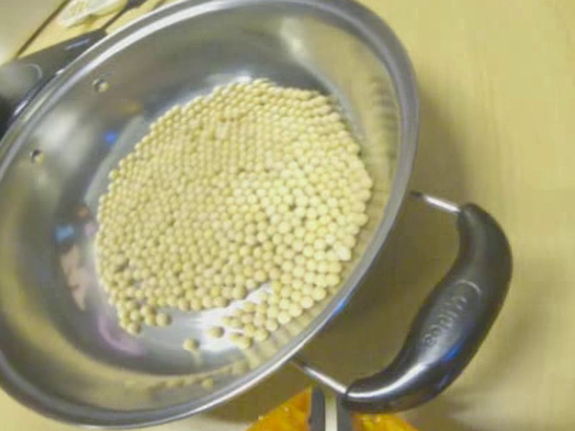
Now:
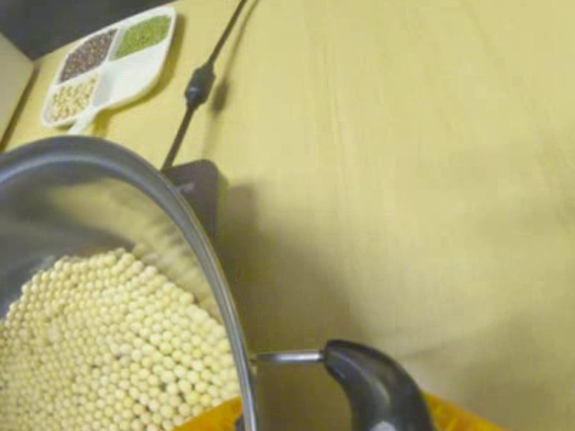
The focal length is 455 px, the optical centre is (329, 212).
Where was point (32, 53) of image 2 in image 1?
out of view
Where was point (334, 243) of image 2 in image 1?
hidden
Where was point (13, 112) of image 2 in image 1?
[50, 15]
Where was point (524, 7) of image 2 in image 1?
out of view
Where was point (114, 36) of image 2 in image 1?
out of view
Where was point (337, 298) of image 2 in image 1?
hidden
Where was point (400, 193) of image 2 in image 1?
hidden
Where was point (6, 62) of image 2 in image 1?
out of view
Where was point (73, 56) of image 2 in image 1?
out of view
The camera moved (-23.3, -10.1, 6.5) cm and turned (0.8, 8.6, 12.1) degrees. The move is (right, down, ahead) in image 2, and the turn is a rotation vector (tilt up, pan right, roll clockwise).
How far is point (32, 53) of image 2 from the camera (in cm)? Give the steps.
Match in image 1: out of view, so can't triangulate
Estimated depth ≈ 47.0 cm
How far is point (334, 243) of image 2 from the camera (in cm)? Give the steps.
Match in image 1: hidden, so can't triangulate
Estimated depth ≈ 27.0 cm
